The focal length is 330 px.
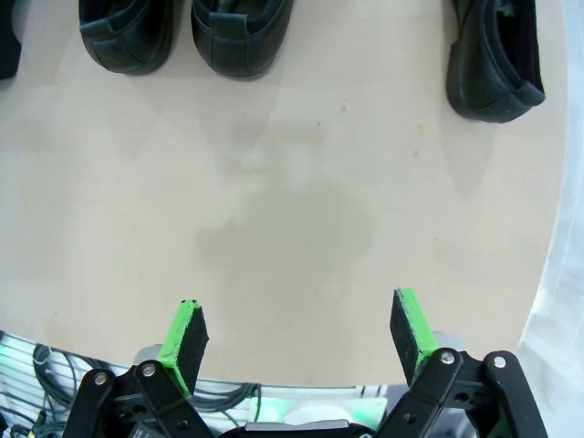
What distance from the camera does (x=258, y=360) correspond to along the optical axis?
331mm

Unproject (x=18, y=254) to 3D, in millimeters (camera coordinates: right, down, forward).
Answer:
(-313, 30, 285)

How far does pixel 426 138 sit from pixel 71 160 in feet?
1.142

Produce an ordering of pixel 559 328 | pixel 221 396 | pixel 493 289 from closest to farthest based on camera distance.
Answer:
pixel 493 289 → pixel 221 396 → pixel 559 328

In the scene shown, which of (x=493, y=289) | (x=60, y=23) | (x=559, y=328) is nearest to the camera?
(x=60, y=23)

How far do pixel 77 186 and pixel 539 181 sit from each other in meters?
0.507

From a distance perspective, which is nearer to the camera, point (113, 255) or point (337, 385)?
point (113, 255)

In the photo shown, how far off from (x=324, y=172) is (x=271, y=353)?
0.628ft

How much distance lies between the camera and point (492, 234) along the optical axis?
31.9cm

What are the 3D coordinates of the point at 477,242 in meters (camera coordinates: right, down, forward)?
(0.202, 0.015, 0.320)

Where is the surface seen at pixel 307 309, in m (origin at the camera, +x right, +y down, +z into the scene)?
(0.015, 0.081, 0.321)

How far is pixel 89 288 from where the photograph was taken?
0.986 feet

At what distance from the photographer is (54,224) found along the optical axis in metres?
0.283

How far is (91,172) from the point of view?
27.6cm

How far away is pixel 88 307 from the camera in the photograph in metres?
0.305

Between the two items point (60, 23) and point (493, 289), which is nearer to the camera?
point (60, 23)

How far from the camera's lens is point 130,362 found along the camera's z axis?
32.3 centimetres

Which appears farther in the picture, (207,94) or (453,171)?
(453,171)

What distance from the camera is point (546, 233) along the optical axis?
1.068 feet

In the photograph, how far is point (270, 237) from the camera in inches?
11.91

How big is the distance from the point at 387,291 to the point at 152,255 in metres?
0.235

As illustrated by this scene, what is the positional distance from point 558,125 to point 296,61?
329 mm

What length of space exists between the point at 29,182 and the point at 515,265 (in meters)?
0.558
